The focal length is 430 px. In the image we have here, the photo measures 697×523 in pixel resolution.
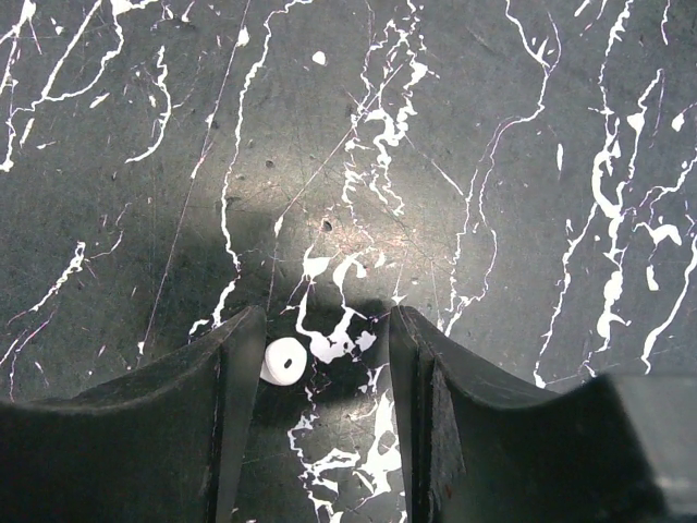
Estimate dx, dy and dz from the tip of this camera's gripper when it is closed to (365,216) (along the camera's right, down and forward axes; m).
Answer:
(0.014, -0.035, 0.009)

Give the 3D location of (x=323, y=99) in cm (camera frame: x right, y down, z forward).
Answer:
(-0.9, -5.9, 15.3)

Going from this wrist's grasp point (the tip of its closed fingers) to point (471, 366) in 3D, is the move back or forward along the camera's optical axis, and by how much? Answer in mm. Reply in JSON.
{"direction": "back", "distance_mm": 61}

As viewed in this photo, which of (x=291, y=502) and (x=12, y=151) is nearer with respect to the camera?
(x=12, y=151)

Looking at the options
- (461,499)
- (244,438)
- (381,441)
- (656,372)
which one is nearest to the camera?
(461,499)

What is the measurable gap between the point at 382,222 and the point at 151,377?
10.0 centimetres

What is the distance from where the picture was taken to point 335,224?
0.157 metres

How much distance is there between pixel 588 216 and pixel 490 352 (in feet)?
0.230

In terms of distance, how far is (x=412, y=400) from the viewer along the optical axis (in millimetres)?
103

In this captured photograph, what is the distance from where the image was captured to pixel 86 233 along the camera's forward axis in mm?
141

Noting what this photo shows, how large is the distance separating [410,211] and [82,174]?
0.113 metres

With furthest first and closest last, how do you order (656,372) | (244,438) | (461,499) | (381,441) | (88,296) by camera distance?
1. (656,372)
2. (381,441)
3. (88,296)
4. (244,438)
5. (461,499)

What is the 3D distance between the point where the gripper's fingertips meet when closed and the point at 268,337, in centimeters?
2.4

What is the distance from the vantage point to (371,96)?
15.6 centimetres

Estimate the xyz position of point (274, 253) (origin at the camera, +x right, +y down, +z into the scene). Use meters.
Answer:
(-0.027, -0.004, 0.153)

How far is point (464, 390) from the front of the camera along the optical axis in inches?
2.73

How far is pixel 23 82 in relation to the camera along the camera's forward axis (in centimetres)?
13.5

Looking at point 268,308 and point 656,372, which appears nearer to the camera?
point 268,308

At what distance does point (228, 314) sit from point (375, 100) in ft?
0.308

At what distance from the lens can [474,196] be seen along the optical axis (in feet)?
0.547

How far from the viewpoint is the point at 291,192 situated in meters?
0.153

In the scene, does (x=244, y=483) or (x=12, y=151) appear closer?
(x=12, y=151)

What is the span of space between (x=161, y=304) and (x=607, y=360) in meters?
0.182

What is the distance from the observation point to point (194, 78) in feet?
0.474

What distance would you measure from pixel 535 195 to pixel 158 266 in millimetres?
145

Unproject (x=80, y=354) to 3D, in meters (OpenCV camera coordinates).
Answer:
(-0.091, 0.030, 0.143)

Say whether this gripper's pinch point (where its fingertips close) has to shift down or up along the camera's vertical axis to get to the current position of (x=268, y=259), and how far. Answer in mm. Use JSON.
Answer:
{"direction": "up", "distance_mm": 19}
